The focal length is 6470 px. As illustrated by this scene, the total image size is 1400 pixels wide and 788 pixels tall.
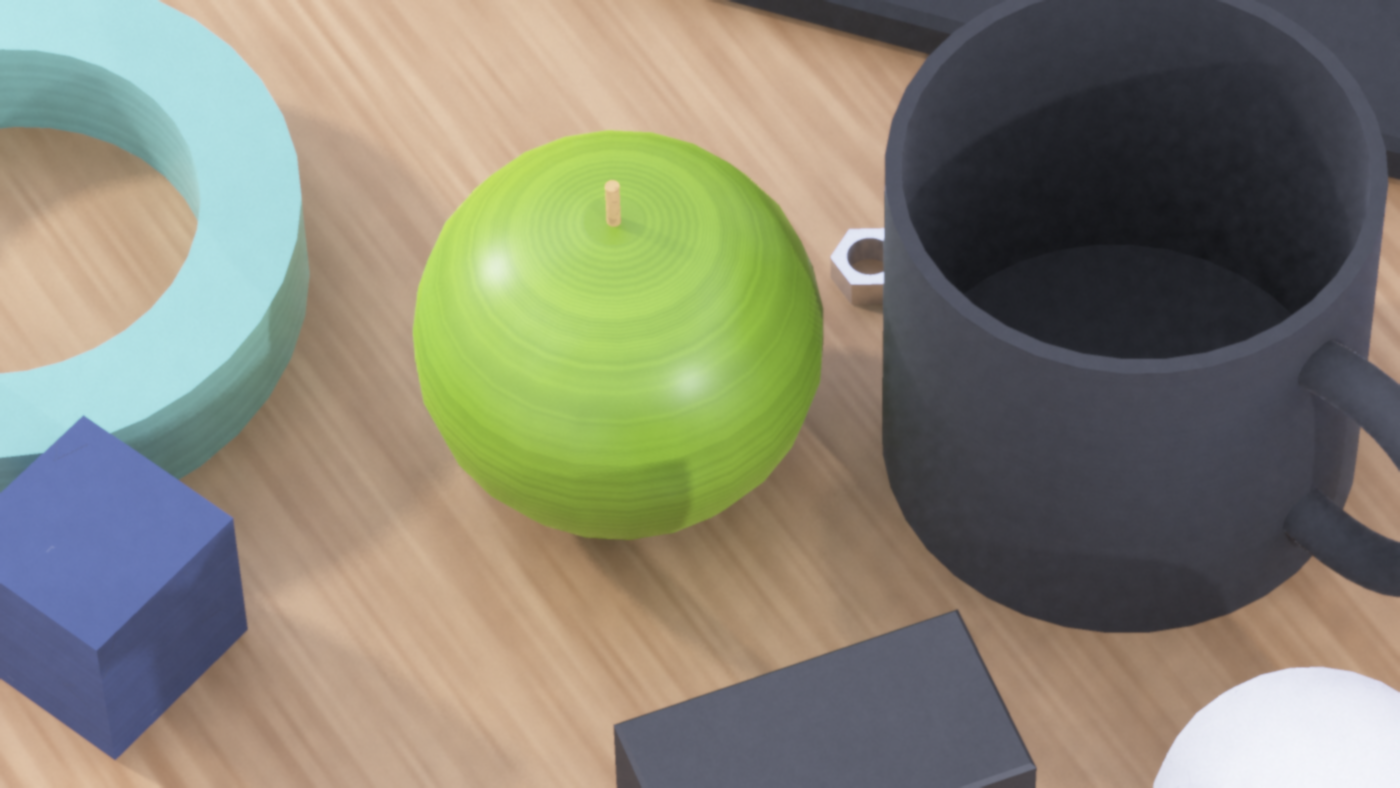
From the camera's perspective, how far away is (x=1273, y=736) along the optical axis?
1.094 m

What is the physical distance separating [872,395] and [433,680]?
102 mm

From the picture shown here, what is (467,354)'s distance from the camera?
114.6cm

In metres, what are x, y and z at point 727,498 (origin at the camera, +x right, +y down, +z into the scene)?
(0.005, 0.019, 1.160)

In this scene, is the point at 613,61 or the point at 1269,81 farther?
the point at 613,61

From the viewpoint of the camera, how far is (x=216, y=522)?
114.7 centimetres

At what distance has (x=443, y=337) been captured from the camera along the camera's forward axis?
1152 millimetres

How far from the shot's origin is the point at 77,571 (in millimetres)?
1141

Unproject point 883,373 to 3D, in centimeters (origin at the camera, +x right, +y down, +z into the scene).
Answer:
(3.3, -0.4, 117.6)

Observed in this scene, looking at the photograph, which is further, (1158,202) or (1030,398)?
(1158,202)

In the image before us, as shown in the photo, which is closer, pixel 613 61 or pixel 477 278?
pixel 477 278

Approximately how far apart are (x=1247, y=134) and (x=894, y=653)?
0.148 m

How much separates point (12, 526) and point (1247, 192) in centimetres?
23.6

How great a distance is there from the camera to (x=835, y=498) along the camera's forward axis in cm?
119.2

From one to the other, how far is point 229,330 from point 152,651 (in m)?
0.069

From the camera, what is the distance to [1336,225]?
117.1 cm

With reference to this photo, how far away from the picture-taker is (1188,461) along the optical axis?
1130mm
